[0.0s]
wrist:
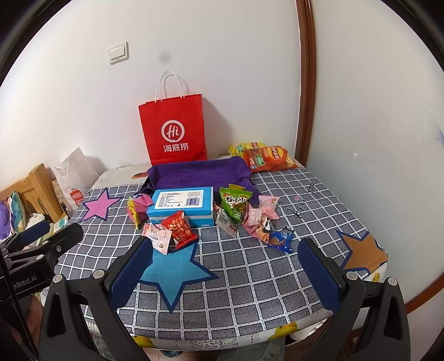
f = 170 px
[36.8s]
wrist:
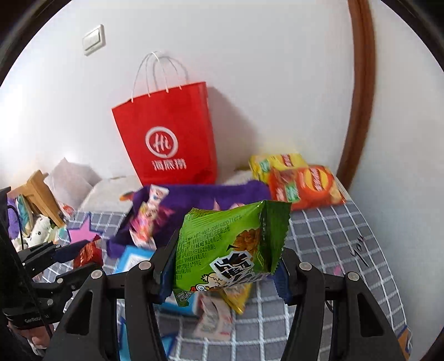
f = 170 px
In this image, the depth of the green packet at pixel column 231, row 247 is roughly 0.063 metres.
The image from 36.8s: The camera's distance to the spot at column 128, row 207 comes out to 0.440 metres.
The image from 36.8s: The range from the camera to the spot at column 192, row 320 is 0.215 metres.
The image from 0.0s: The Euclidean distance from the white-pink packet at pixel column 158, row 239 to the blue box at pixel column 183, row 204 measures 0.098 metres.
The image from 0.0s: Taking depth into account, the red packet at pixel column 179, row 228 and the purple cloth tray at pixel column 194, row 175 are 0.279 metres apart.
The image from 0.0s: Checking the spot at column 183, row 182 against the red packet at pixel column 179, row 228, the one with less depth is the red packet at pixel column 179, row 228.
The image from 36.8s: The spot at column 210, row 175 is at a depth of 0.450 metres.
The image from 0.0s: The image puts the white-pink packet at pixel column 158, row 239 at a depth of 0.338 metres.
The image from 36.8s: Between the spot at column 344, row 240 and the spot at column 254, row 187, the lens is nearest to the spot at column 344, row 240.
